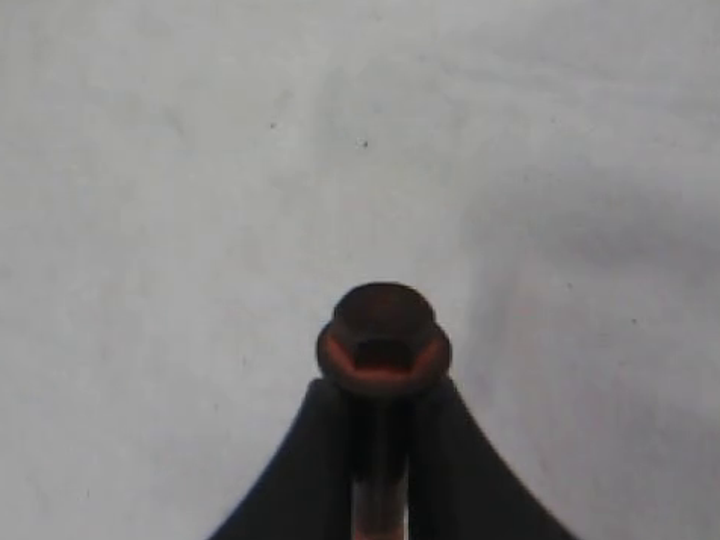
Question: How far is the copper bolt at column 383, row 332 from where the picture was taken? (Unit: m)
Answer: about 0.097 metres

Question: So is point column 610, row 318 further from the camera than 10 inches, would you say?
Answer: no

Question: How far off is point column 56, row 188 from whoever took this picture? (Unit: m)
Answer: about 0.193 metres

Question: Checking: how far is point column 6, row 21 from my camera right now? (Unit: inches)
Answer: about 7.1 inches

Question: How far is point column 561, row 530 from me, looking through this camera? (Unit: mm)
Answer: about 82 millimetres

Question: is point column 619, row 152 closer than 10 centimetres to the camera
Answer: no

